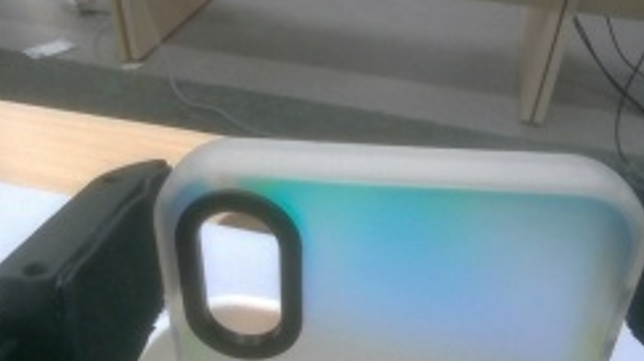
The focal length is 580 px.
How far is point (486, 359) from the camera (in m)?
0.082
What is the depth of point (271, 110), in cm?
156.7
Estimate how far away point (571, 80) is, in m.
1.784
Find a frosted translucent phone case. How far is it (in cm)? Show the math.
Position in the image: (473, 250)
Endpoints: (168, 306), (626, 306)
Size in pixels = 626 - 168 = 458 px
Real size ≈ 6.2 cm
Distance from the camera = focal length · real size / size in pixels = 580 · 6.2 / 458 = 7.9 cm
